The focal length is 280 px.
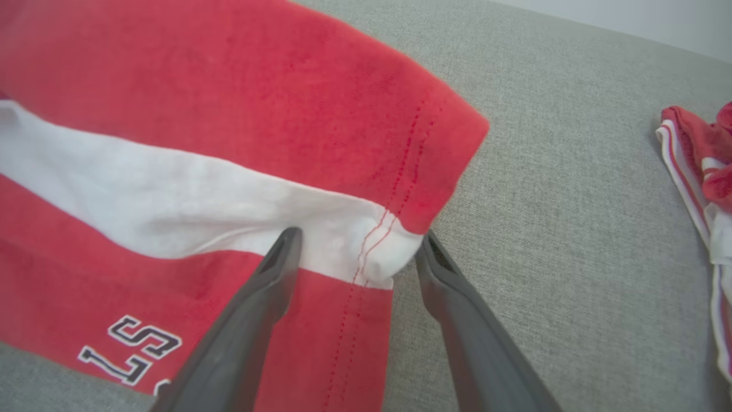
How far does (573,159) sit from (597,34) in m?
0.182

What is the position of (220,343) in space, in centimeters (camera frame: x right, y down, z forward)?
(-3.3, 2.6, 6.4)

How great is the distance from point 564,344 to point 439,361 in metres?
0.052

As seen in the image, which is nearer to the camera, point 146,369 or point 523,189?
point 146,369

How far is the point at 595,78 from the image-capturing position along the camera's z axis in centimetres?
19.6

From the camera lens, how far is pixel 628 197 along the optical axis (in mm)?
143

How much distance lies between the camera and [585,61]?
20.9 cm

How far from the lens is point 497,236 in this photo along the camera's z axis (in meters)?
0.132

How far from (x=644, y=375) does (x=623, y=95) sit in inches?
7.23

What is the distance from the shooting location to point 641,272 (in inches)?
4.90

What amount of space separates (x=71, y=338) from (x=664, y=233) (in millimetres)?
268

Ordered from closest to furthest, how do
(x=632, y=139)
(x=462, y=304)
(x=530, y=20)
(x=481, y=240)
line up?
(x=462, y=304), (x=481, y=240), (x=632, y=139), (x=530, y=20)

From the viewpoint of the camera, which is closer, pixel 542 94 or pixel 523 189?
pixel 523 189

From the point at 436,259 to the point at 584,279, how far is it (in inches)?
3.16

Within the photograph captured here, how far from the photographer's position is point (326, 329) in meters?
0.103

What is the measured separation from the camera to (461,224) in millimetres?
135

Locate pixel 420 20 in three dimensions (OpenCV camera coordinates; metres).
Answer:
(0.045, -0.173, 0.232)

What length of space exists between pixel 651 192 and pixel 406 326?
0.496ft

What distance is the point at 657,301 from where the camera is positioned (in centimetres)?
11.9

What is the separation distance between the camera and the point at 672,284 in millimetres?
122

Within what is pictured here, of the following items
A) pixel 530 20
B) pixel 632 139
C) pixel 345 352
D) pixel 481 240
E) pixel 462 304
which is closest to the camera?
pixel 462 304

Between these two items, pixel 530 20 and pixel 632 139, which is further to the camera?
pixel 530 20

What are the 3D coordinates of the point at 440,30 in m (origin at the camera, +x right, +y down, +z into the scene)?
(0.059, -0.158, 0.222)
